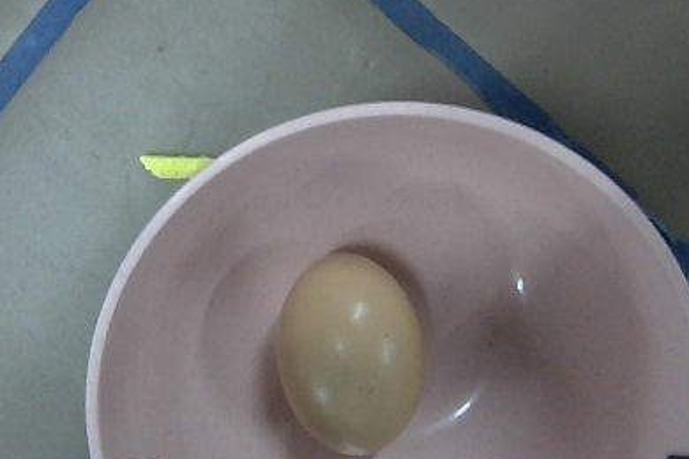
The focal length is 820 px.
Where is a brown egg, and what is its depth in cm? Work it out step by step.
Position in the image: (348, 339)
Endpoints: (349, 253), (349, 454)
Size in the image = 454 − 253 = 201 px
Actual size ≈ 5.6 cm
Distance from the camera = focal length × actual size ÷ size in the image = 820 × 5.6 ÷ 201 = 22.8 cm
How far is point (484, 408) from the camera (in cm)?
25.1
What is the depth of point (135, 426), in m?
0.21
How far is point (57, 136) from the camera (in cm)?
25.8
